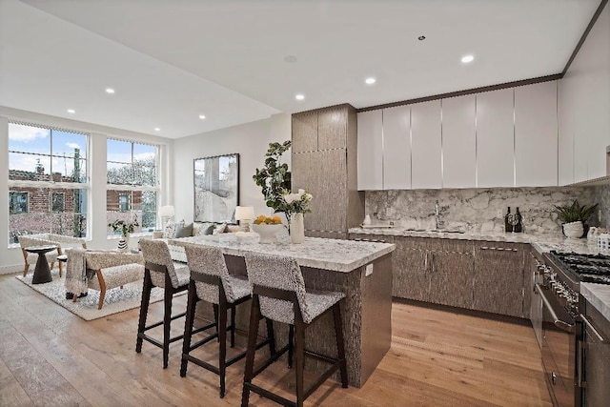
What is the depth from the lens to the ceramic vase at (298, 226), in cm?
271.5
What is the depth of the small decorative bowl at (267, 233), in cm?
271.9
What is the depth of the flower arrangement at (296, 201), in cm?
263.7
